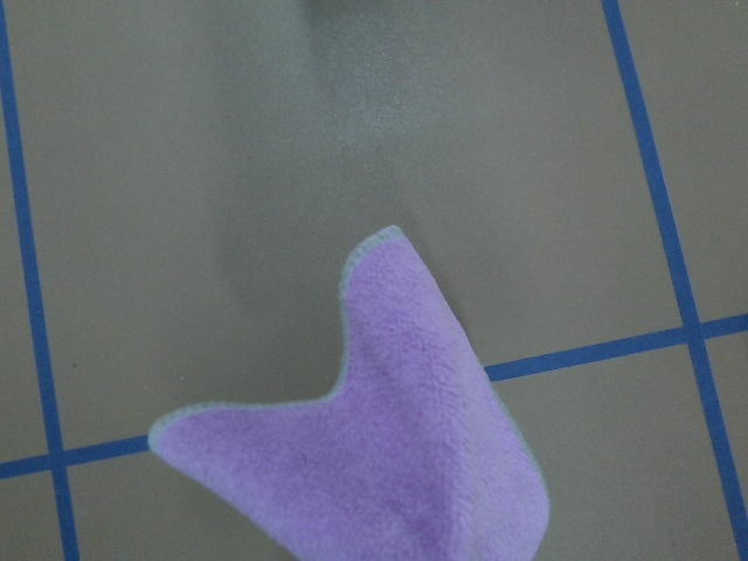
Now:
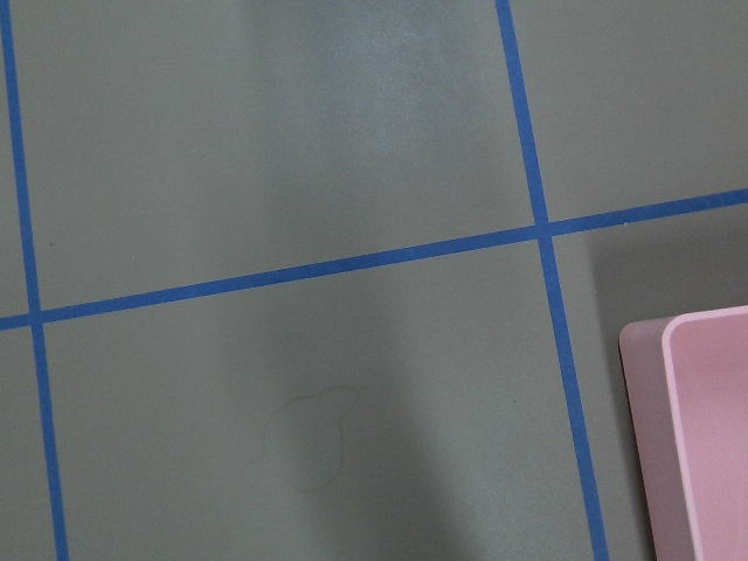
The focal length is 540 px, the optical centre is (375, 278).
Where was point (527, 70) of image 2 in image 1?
[661, 141]
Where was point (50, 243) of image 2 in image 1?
[73, 365]
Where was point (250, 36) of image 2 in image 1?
[319, 104]
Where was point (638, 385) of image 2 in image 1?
out of view
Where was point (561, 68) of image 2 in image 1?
[701, 138]
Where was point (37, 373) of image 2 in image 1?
[62, 531]
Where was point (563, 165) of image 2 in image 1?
[712, 253]
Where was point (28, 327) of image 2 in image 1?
[48, 472]
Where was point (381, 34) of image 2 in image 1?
[481, 100]
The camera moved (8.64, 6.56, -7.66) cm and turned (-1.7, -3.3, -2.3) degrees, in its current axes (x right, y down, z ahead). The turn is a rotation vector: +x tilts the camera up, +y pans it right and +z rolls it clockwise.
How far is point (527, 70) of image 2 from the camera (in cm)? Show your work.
In image 1: (661, 141)
Lens distortion: small
Without the rotation = (661, 141) rotated by (1.7, 3.3, 2.3) degrees = (711, 132)
Disparity in x = 711 - 527 = 184 px
Pixels from centre = 711 - 375 = 336 px
Depth = (focal length * move right - pixels from centre * move ahead) / disparity = (540 * 8.64 - 336 * (-7.66)) / 184 = (4665.6 - (-2573.76)) / 184 = 7239.36 / 184 = 39.3 cm
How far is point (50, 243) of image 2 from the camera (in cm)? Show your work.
In image 1: (73, 365)
Lens distortion: small
Without the rotation = (73, 365) rotated by (1.7, 3.3, 2.3) degrees = (111, 335)
Disparity in y = 335 - 243 = 92 px
Pixels from centre = 335 - 278 = 57 px
Depth = (focal length * move down - pixels from centre * move ahead) / disparity = (540 * 6.56 - 57 * (-7.66)) / 92 = (3542.4 - (-436.62)) / 92 = 3979.02 / 92 = 43.3 cm
